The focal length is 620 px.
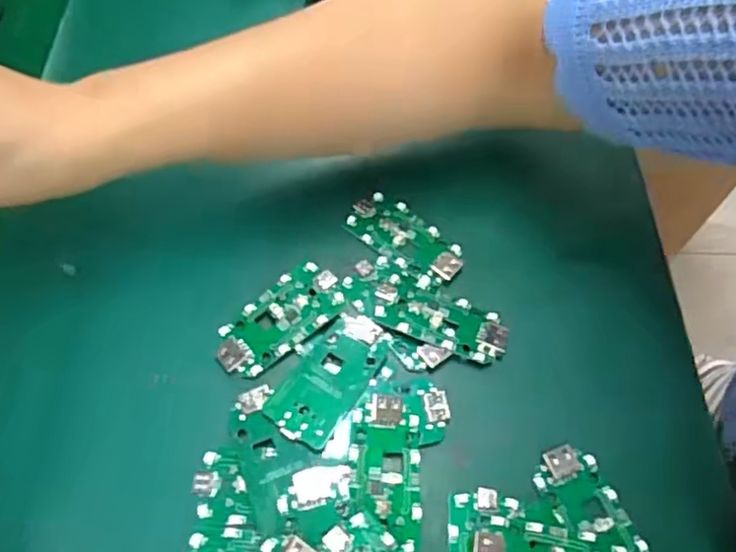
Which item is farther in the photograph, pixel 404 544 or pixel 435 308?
pixel 435 308

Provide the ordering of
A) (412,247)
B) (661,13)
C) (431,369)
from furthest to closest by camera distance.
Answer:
1. (412,247)
2. (431,369)
3. (661,13)

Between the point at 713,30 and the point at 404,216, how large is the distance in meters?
0.161

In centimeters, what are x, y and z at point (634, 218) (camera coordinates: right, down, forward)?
(13.9, -3.0, 32.5)

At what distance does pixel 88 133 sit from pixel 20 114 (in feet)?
0.076

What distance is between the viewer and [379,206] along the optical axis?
13.07 inches

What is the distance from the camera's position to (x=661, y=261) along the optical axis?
31.5 cm

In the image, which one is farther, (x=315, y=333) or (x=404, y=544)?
(x=315, y=333)

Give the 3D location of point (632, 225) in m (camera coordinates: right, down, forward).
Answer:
(0.136, -0.026, 0.321)

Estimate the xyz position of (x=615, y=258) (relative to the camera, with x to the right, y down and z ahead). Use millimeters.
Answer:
(125, -9, 316)

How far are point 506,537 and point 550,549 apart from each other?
0.018 meters

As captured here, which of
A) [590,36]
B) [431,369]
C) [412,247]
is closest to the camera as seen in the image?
[590,36]

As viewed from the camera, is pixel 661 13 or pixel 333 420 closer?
pixel 661 13

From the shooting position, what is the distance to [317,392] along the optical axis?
27.2cm

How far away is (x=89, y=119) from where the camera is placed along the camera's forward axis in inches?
9.46

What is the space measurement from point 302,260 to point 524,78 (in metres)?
0.153

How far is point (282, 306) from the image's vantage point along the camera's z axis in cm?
29.4

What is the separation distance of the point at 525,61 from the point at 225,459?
0.704ft

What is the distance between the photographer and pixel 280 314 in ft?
0.958

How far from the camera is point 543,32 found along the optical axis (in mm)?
261

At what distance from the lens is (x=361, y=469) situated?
261mm

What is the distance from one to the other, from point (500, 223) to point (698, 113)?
10.9 centimetres

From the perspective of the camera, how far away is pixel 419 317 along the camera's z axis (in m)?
0.296
